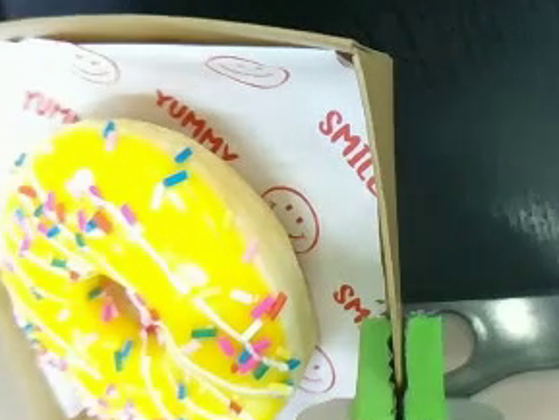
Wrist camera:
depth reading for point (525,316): 27 cm
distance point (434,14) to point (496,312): 12 cm
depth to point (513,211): 25 cm
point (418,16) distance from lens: 22 cm
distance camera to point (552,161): 24 cm
